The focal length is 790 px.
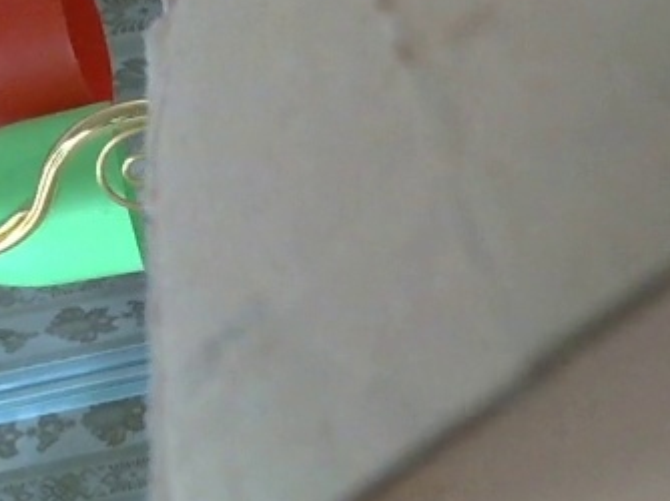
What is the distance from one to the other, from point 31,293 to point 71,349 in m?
0.110

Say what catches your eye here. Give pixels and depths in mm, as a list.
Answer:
- green plastic goblet [45,227]: 330 mm

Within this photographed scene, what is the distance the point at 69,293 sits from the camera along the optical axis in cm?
72.8

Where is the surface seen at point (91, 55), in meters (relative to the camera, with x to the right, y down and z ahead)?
(-0.124, -0.099, 0.394)

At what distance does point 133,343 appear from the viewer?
821 mm

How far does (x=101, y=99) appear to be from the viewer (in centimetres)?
39.4

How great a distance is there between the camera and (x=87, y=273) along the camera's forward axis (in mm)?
363

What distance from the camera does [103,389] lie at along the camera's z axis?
2.695 ft

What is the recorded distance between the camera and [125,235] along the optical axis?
1.146 feet

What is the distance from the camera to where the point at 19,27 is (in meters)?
0.361

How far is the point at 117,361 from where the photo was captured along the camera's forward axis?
2.684ft

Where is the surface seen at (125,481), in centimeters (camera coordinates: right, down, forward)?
(-21.2, 23.4, 78.2)
